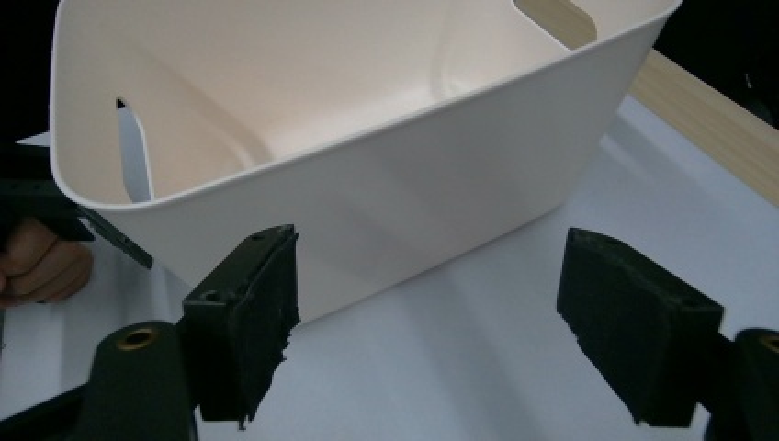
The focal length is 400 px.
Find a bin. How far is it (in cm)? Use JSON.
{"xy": [368, 173], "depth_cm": 15.1}
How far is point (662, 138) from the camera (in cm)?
31.4
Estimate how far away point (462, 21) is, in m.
0.314
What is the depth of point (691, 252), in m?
0.260
